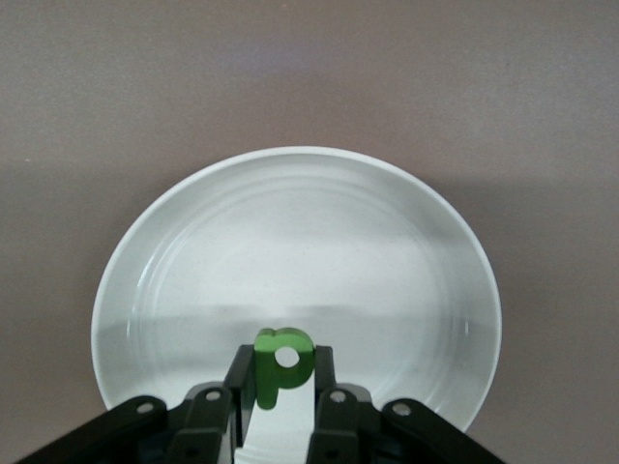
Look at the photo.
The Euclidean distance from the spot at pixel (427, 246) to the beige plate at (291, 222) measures 6.9 cm.
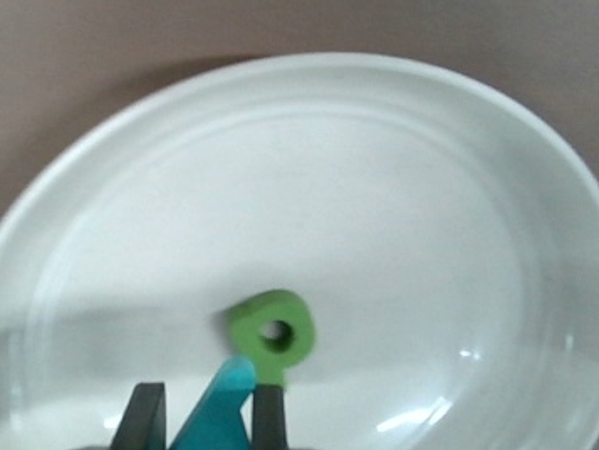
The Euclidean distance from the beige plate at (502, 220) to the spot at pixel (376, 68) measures 6.9 cm.
